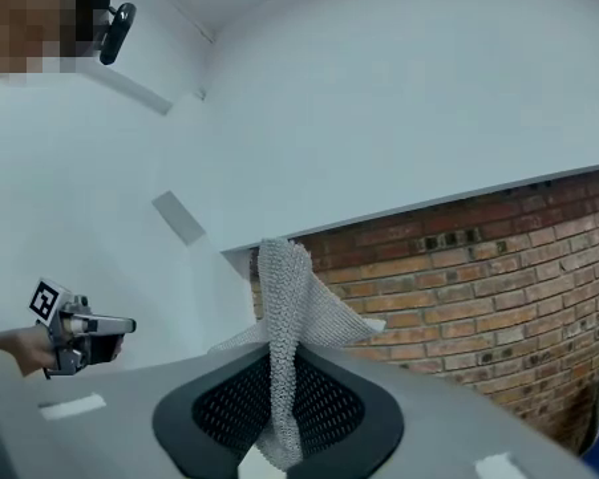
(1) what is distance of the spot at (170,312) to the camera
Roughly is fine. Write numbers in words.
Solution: sixty-five centimetres
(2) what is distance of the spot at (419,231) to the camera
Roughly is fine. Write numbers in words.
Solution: sixty-two centimetres
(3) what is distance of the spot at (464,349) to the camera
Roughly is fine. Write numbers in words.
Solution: fifty centimetres
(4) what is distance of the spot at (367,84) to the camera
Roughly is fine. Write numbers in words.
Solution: fifty-eight centimetres
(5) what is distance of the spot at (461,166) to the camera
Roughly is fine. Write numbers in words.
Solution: forty-five centimetres
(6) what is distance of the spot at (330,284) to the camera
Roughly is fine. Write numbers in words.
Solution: seventy-three centimetres
